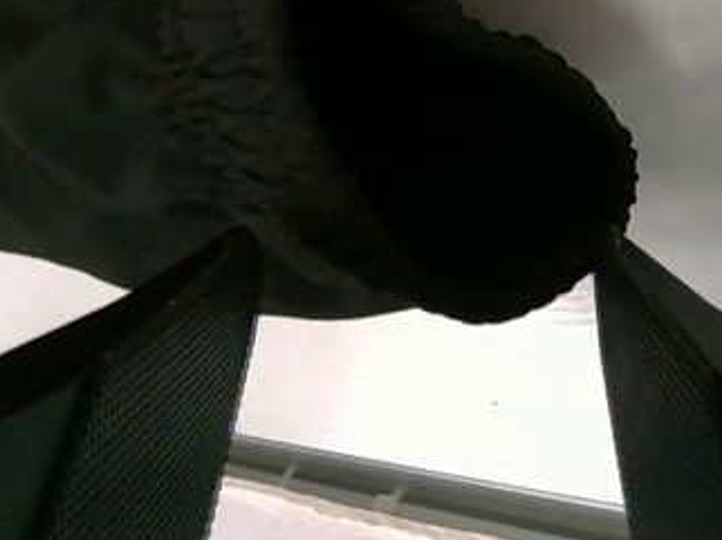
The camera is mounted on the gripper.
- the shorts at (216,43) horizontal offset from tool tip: 3.4cm to the left
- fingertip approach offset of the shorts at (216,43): 2.2cm
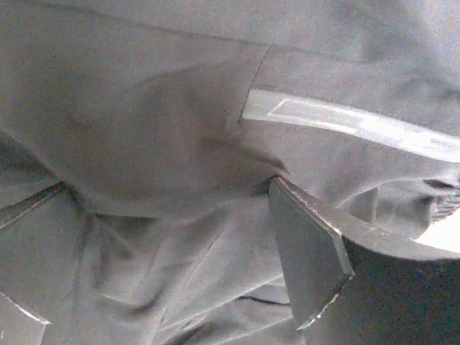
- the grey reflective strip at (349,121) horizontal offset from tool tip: 7.4cm to the right
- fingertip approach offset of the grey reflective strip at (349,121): 1.7cm
